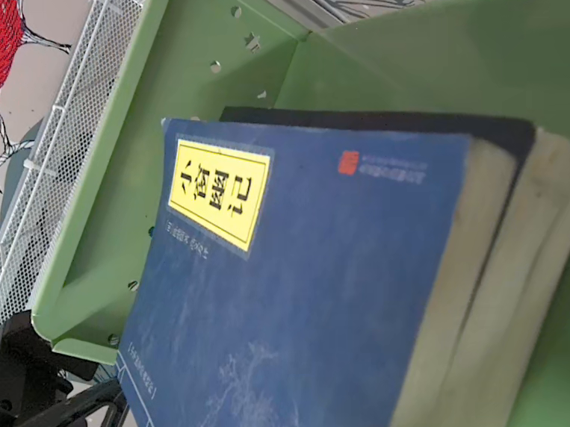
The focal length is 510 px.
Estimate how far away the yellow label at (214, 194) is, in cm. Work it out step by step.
Real size ≈ 3.0 cm
Edges: (208, 228), (224, 148)
Size in the image = √((224 - 208)² + (228 - 148)²) = 82 px
Depth = focal length × real size / size in the image = 510 × 3.0 / 82 = 18.7 cm
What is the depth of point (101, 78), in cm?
56.7
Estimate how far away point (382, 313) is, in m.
0.107
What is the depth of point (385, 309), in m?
0.106
